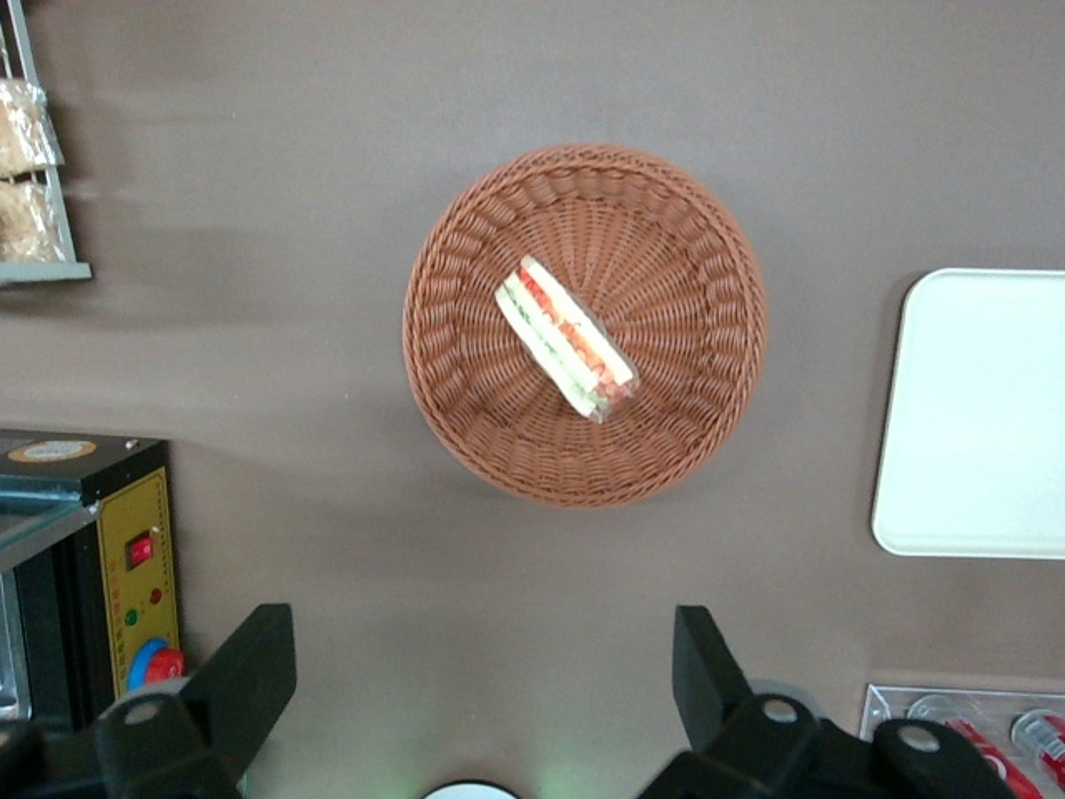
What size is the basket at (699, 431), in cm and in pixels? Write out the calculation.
True size ≈ 29.1 cm
Opposite edges: (403, 326), (766, 326)
Apparent size = 766 - 403 = 363 px
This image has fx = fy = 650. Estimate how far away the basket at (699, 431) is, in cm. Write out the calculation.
Distance from the camera = focal length × true size / apparent size = 650 × 29.1 / 363 = 52.1 cm
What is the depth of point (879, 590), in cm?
62.6
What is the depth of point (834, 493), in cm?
60.4
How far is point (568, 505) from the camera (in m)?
0.55
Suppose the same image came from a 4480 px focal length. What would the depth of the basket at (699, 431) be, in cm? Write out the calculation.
Distance from the camera = focal length × true size / apparent size = 4480 × 29.1 / 363 = 359.1 cm
